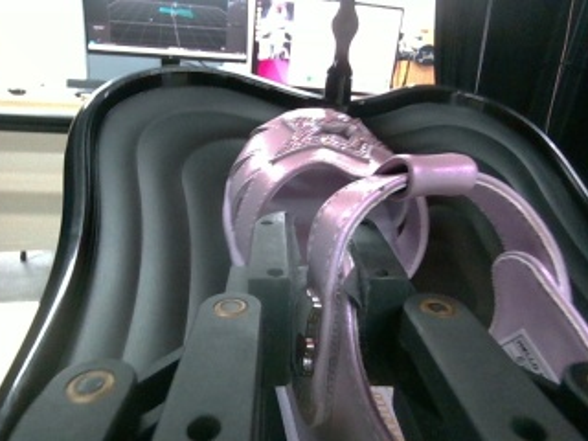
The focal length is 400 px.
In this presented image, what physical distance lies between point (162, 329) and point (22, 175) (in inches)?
43.15

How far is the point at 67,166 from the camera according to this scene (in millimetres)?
173

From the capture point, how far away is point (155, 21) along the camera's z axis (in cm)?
138.3

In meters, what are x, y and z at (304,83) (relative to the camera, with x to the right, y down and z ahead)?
(0.037, -0.526, 1.531)

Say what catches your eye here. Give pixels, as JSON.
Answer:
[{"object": "lilac sandal", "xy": [331, 239]}]

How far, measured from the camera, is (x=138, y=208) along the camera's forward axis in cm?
17.1

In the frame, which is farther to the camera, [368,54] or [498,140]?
[368,54]

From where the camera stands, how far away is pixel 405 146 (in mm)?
238

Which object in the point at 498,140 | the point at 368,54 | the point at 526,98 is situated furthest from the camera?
the point at 368,54

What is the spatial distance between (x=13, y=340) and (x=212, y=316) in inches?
13.47

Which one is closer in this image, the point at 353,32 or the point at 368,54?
the point at 353,32

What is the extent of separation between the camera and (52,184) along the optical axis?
1.018m

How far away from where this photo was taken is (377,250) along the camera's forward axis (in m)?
0.088

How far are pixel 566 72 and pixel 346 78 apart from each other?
1377 millimetres

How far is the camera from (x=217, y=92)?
9.01 inches

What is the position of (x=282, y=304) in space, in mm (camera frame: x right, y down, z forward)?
(-2, 16, 78)

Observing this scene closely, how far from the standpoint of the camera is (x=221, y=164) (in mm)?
199

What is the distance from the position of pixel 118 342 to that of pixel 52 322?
0.072 ft
